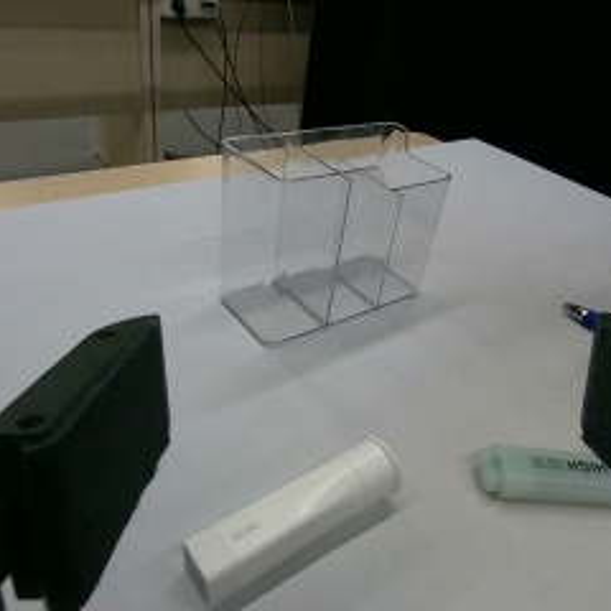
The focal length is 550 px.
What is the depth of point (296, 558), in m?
0.212
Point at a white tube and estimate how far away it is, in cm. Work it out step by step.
Pixel: (238, 551)
Edge pixels: (191, 579), (388, 452)
Apparent size = √((388 − 191)² + (579 − 452)²) = 234 px
Actual size ≈ 8.8 cm
Depth = focal length × actual size / apparent size = 550 × 8.8 / 234 = 20.7 cm
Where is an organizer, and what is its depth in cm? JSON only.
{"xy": [332, 194], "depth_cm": 27.8}
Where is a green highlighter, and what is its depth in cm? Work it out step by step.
Pixel: (525, 474)
Edge pixels: (559, 503), (562, 452)
Apparent size = √((562 − 559)² + (503 − 452)²) = 51 px
Actual size ≈ 2.3 cm
Depth = focal length × actual size / apparent size = 550 × 2.3 / 51 = 24.8 cm
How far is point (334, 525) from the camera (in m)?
0.215
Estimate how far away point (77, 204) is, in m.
0.420
